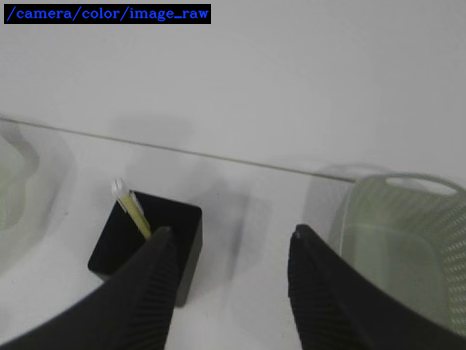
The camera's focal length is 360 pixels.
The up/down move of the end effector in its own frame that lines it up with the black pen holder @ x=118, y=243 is 0.122 m down.
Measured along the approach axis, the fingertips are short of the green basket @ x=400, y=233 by 0.241 m.
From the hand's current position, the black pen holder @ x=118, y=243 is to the left.
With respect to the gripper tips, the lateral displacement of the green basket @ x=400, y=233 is 0.201 m to the right.
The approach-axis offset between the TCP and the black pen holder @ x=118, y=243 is 0.158 m.
